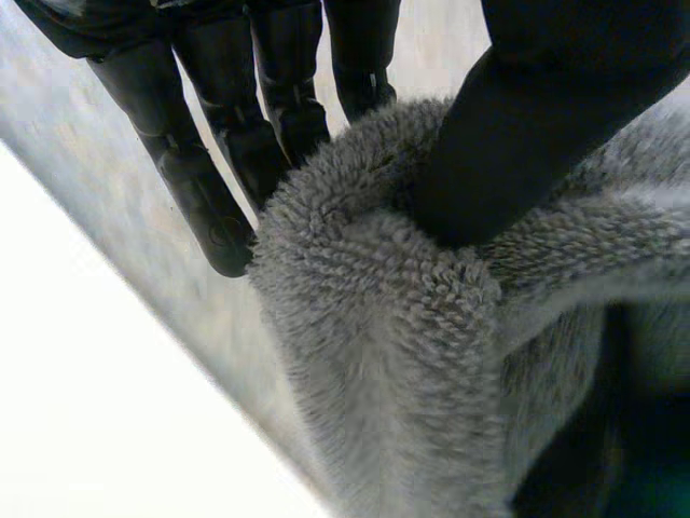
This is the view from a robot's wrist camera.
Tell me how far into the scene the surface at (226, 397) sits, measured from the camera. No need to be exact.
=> 19 in
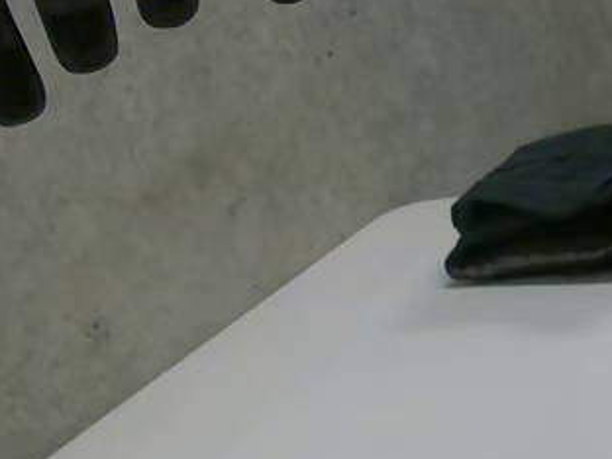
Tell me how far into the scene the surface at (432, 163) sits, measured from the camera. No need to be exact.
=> 43 in
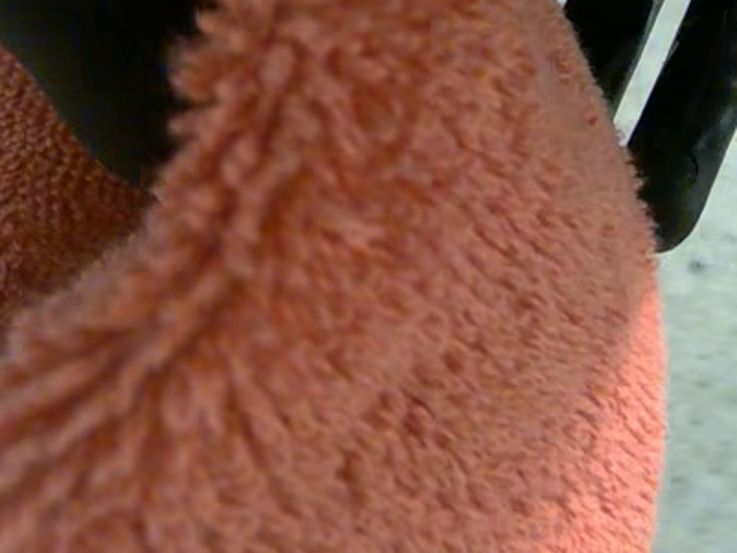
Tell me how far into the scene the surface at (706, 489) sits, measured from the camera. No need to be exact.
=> 17 in
